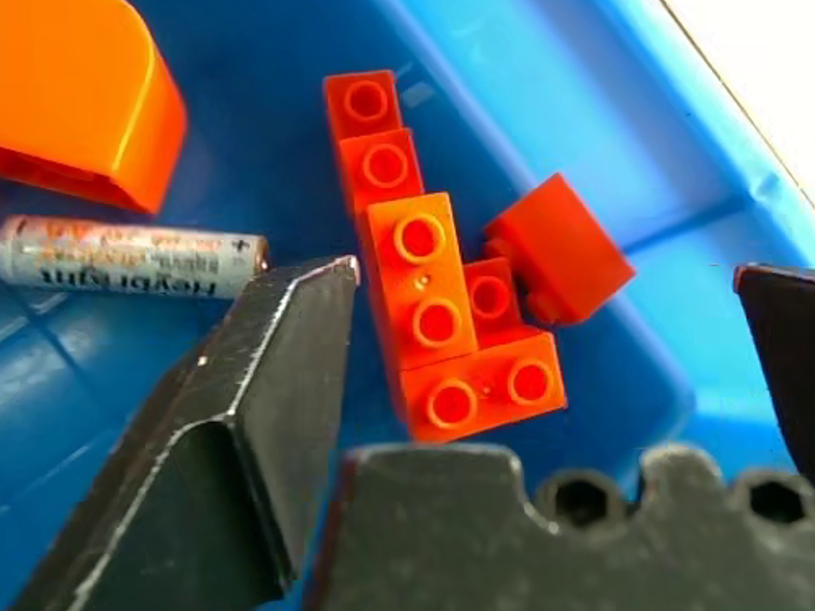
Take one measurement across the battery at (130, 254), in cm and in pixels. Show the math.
Actual span ≈ 1.5 cm
Opposite edges: (128, 292), (132, 225)
Span in the image = √((132 - 128)² + (292 - 225)²) = 67 px
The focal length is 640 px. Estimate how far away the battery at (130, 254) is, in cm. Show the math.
Distance = focal length · actual span / span in the image = 640 · 1.5 / 67 = 14.3 cm
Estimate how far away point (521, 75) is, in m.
0.15
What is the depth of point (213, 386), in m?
0.06
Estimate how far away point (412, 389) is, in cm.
11.7
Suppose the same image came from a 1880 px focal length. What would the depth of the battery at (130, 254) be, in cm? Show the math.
Distance = focal length · actual span / span in the image = 1880 · 1.5 / 67 = 42.1 cm
